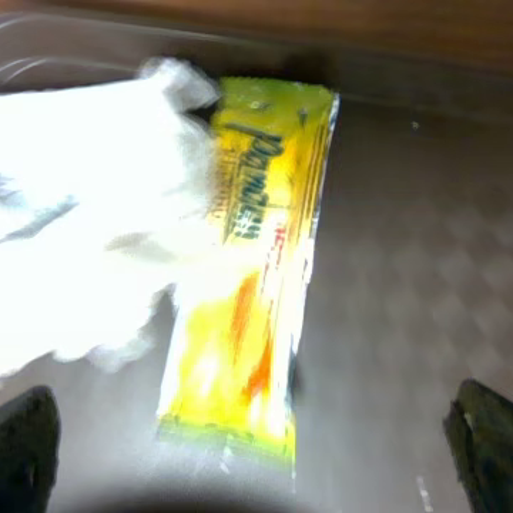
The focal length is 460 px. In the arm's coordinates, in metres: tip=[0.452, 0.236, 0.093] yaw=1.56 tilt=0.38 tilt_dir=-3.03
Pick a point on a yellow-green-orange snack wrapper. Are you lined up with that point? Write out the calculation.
Yellow-green-orange snack wrapper: at (240, 299)
Spot straight below the gripper: (257, 340)
Error right in the picture ≈ -0.006 m
Error up in the picture ≈ 0.015 m
Picture right, in the arm's axes = (cos(yaw), sin(yaw)) = (cos(1.56), sin(1.56)) = (0.011, 1.000)
Picture up, in the arm's axes = (-sin(yaw), cos(yaw)) = (-1.000, 0.011)
Move = error right * picture right + error up * picture up = -0.006 * (0.011, 1.000) + 0.015 * (-1.000, 0.011) = (-0.015, -0.006) m
Goal = tip + move = (0.452, 0.236) + (-0.015, -0.006) = (0.437, 0.230) m
Length of the move = sqrt((-0.015)^2 + (-0.006)^2) = 0.016 m
Lined up (within 0.02 m)? 0.016 < 0.02, so yes
